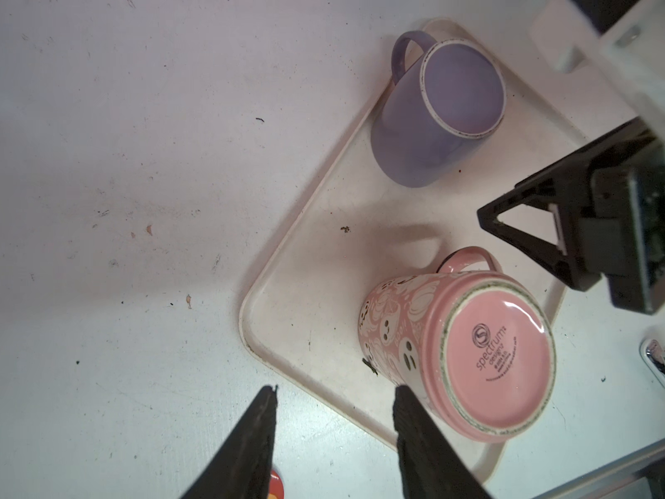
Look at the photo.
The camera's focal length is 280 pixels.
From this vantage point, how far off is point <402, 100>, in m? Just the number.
0.215
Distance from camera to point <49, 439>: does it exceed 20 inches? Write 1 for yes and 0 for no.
0
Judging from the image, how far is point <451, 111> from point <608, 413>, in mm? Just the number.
351
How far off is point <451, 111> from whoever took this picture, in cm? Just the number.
19.9
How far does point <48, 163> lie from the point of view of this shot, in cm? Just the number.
22.2
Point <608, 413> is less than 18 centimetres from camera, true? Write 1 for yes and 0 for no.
0
